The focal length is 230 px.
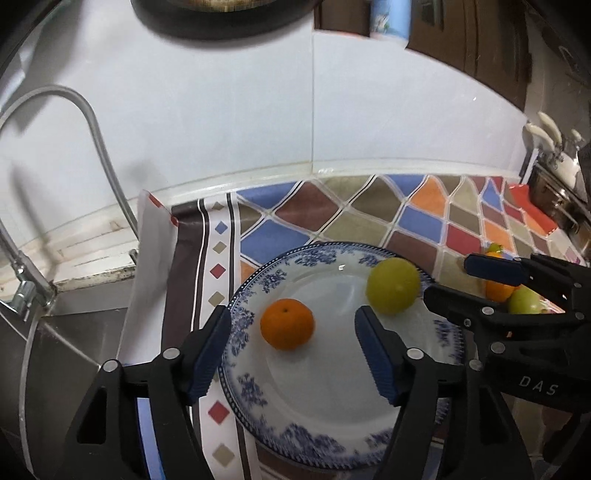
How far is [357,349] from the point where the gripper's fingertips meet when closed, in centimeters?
8.4

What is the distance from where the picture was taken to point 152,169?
0.802ft

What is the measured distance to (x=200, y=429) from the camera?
125 mm

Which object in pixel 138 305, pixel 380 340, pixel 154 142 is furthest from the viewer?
pixel 154 142

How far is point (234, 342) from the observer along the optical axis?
0.565 feet

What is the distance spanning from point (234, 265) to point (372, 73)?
30.4 cm

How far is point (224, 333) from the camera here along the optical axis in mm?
94

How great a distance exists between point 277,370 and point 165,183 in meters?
0.27

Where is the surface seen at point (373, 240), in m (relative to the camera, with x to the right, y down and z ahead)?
(0.100, -0.013, 0.271)

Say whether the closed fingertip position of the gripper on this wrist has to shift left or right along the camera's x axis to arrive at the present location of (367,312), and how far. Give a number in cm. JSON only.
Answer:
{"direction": "right", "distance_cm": 3.4}

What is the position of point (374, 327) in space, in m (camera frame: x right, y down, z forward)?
(0.034, 0.032, 0.087)

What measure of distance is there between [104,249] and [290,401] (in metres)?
0.34

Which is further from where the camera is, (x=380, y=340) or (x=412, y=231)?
(x=412, y=231)

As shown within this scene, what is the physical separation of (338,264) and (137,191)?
284 mm

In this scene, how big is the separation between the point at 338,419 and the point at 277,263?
0.516ft

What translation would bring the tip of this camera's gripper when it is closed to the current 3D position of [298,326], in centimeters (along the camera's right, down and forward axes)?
(0.4, 2.0, 2.8)

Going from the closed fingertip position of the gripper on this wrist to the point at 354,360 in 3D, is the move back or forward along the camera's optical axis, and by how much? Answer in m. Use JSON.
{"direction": "forward", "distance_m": 0.035}

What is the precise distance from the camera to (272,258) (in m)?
0.25

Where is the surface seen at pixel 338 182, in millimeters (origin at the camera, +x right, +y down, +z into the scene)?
(63, -96, 300)

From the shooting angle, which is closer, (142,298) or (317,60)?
(142,298)

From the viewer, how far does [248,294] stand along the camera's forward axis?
0.21 m

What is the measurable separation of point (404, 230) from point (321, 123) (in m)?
0.18

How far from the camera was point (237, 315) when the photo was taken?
0.19 metres

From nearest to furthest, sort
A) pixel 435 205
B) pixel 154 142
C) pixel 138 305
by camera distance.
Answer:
pixel 138 305 < pixel 154 142 < pixel 435 205

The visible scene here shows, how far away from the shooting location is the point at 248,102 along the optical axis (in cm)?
22.3

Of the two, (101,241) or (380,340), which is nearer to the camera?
(380,340)

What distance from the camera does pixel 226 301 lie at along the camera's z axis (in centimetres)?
21.4
